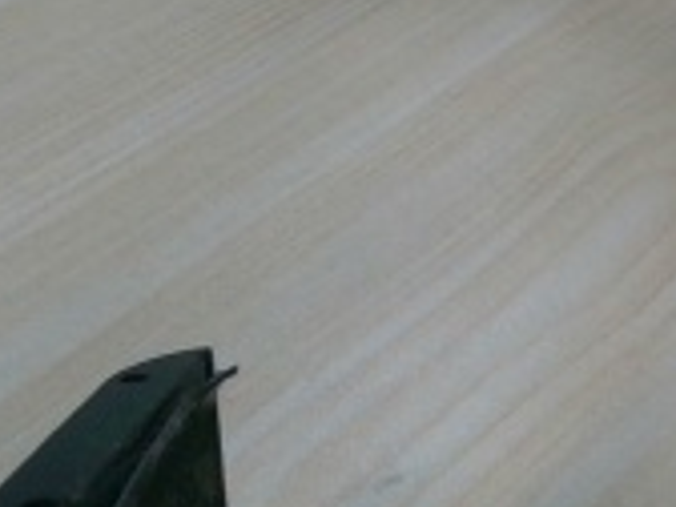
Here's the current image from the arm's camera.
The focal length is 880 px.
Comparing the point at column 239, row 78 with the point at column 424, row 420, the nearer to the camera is the point at column 424, row 420.
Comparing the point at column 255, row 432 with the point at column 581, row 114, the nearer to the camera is the point at column 255, row 432.
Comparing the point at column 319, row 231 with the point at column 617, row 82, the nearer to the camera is the point at column 319, row 231.
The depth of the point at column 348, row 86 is 183 millimeters.
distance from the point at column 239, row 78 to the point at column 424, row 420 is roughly 85 millimeters
